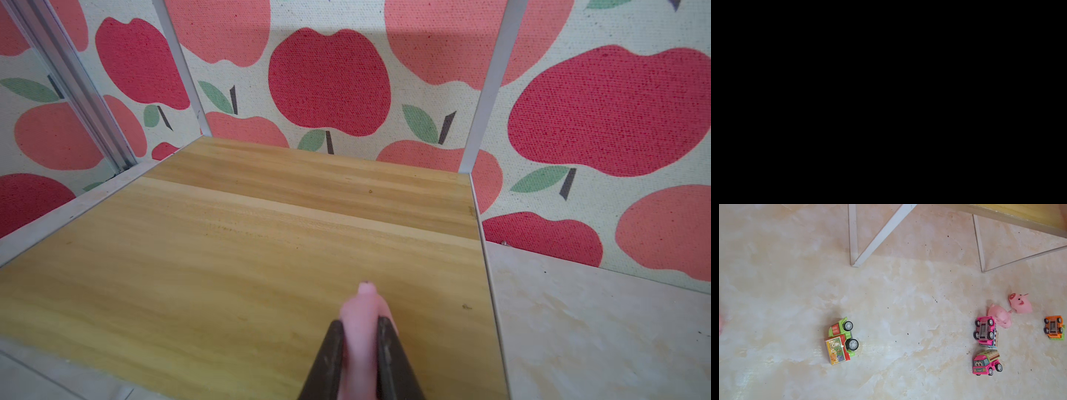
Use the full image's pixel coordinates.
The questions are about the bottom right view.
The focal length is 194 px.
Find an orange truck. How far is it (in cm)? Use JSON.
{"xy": [1053, 328], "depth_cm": 45.2}
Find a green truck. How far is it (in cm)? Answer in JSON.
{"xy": [843, 340], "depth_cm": 23.7}
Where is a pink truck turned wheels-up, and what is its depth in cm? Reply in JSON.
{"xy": [984, 328], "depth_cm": 35.4}
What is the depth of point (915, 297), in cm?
32.6
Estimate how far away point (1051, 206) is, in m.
0.235
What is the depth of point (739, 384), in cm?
21.1
